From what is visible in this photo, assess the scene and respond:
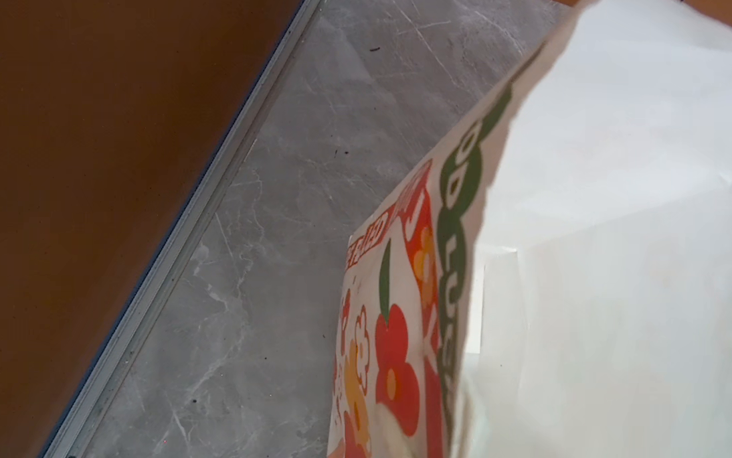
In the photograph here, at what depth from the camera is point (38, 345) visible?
1.207 ft

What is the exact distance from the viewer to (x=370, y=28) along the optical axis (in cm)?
53.3

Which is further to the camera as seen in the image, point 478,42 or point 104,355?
point 478,42

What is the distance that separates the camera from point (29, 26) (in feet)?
1.01

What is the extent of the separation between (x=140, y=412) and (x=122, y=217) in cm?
14.7

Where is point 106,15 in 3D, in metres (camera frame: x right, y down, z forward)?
(-0.167, -0.130, 0.353)

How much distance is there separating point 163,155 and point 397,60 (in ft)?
0.81

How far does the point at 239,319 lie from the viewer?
40.0 centimetres

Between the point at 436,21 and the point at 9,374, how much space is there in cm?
49.1

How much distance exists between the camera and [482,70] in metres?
0.50

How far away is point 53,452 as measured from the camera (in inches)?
15.74

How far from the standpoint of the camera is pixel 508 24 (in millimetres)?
529

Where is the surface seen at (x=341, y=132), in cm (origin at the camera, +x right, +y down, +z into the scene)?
(-2.0, -8.8, 47.6)

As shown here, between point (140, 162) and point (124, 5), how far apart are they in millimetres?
107

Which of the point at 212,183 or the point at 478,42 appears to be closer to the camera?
the point at 212,183

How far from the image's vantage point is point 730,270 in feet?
0.47

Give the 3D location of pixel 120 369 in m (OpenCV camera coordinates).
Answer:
(-0.195, 0.110, 0.396)

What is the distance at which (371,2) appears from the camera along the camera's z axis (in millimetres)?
549

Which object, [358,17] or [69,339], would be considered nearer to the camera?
[69,339]

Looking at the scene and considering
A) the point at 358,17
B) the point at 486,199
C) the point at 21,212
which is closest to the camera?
the point at 486,199

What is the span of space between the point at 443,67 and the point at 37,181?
1.205 feet

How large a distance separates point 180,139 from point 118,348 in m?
0.18

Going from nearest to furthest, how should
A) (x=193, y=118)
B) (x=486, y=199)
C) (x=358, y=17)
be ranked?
(x=486, y=199) < (x=193, y=118) < (x=358, y=17)
